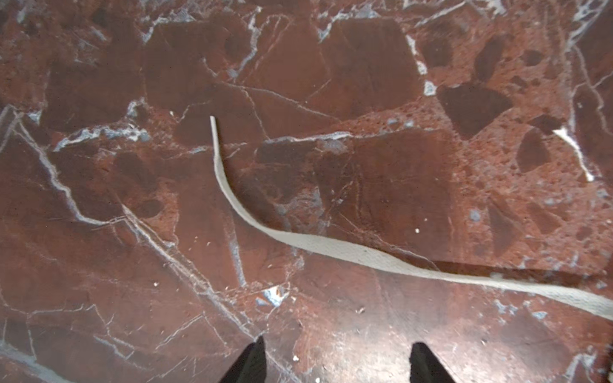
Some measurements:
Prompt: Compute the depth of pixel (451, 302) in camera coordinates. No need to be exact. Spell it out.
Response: One hundred thirty-two millimetres.

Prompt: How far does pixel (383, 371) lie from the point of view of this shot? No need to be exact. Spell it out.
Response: One hundred forty-one millimetres.

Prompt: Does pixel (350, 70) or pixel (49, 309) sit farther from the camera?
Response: Pixel (49, 309).

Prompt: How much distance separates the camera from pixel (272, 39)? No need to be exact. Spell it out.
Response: One hundred forty-two millimetres.

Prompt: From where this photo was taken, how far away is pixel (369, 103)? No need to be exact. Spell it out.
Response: One hundred thirty-four millimetres.

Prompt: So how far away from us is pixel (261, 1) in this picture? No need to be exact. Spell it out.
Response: One hundred forty-two millimetres.

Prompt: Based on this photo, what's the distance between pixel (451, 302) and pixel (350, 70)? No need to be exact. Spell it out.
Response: One hundred fifteen millimetres.

